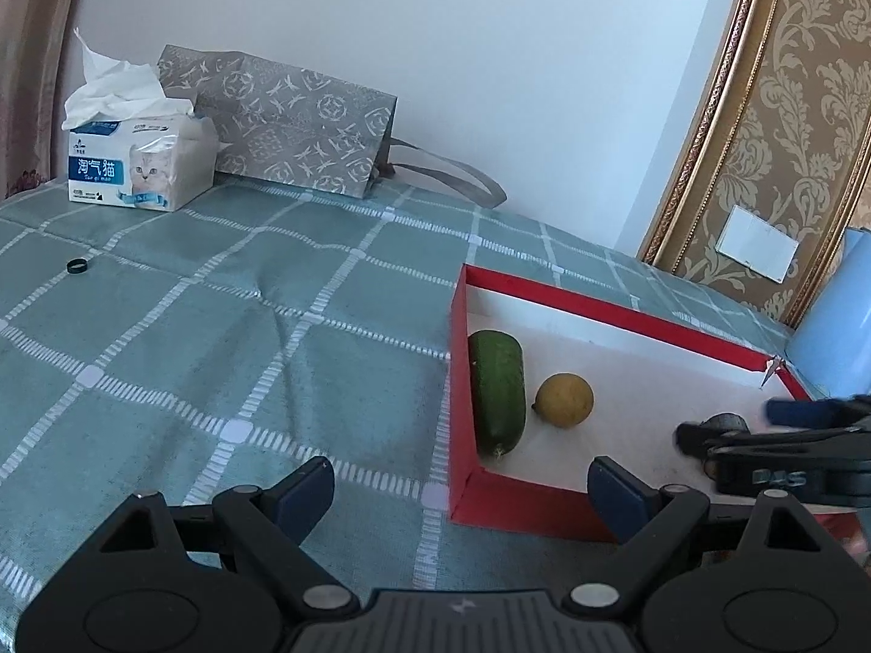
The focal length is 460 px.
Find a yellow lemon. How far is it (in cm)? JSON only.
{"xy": [565, 400], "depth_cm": 23.6}
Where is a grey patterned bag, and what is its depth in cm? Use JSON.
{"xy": [284, 125], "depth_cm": 41.3}
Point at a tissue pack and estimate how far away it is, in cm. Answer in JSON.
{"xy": [141, 161], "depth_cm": 29.1}
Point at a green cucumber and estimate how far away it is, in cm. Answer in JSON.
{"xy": [499, 393], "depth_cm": 20.7}
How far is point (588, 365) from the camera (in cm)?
31.2
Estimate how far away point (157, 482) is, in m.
0.143
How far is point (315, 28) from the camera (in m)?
0.598
